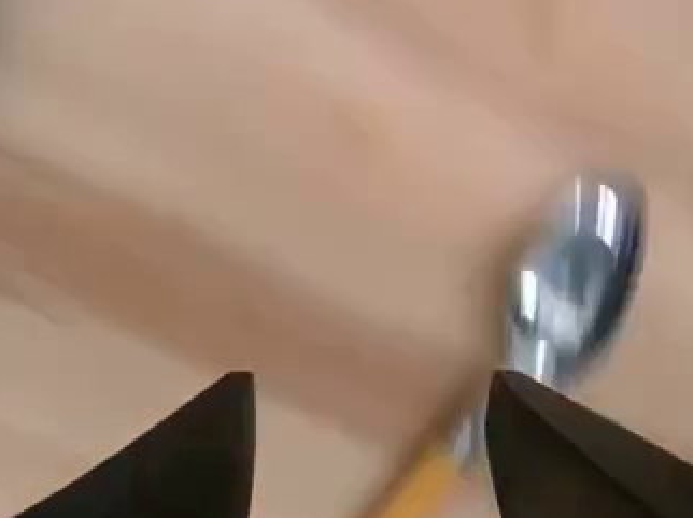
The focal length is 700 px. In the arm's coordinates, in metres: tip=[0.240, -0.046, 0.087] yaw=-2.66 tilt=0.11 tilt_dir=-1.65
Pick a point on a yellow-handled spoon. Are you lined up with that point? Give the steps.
Yellow-handled spoon: pixel (580, 267)
Going straight down, the gripper lands at: (310, 247)
Offset right in the picture ~ 0.090 m
Offset up in the picture ~ -0.009 m
Picture right, in the arm's axes = (cos(yaw), sin(yaw)) = (cos(-2.66), sin(-2.66)) = (-0.886, -0.463)
Picture up, in the arm's axes = (-sin(yaw), cos(yaw)) = (0.463, -0.886)
Move = offset right * picture right + offset up * picture up = 0.090 * (-0.886, -0.463) + (-0.009) * (0.463, -0.886) = (-0.084, -0.034) m
New position = tip + move = (0.240, -0.046) + (-0.084, -0.034) = (0.156, -0.080) m
Distance to move = sqrt((-0.084)**2 + (-0.034)**2) = 0.091 m
Lined up (within 0.02 m)? 0.091 >= 0.02, so no
